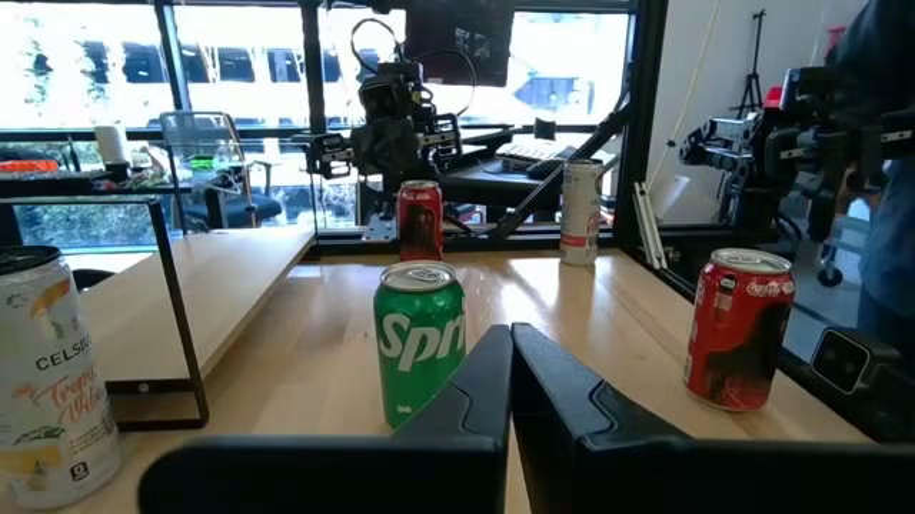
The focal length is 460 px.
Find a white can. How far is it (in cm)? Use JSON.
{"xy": [582, 176], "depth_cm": 66.1}
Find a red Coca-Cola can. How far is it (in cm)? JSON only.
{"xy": [745, 290], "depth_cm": 34.0}
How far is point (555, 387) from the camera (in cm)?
7.3
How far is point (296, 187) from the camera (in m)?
3.105
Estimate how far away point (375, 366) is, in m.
0.440
